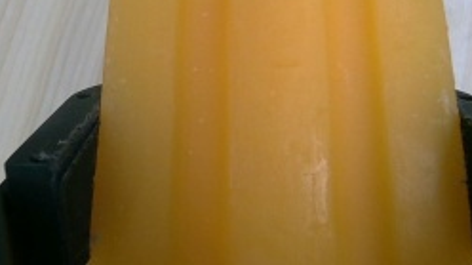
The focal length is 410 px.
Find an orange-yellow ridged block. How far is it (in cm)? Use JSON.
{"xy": [280, 191], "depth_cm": 7.2}
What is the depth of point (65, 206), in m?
0.07
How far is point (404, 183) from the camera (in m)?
0.07
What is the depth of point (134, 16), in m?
0.08
